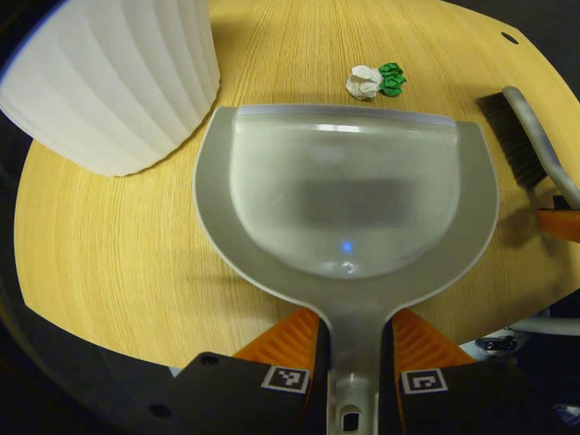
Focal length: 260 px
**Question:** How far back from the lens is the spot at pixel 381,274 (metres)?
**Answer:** 0.147 m

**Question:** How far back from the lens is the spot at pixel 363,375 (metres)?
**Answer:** 0.097 m

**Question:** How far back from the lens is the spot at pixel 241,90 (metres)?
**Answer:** 0.206 m

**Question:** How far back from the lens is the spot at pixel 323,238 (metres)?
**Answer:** 0.162 m

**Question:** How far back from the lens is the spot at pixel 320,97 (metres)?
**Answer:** 0.201 m

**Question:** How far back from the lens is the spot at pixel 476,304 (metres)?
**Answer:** 0.163 m

